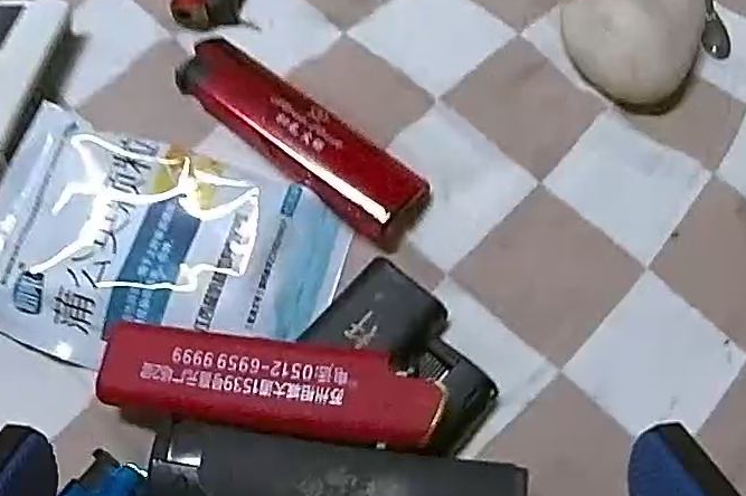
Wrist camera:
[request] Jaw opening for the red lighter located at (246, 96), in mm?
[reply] The red lighter located at (246, 96): about 21 millimetres.
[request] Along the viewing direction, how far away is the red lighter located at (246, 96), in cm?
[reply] The depth is 19 centimetres.
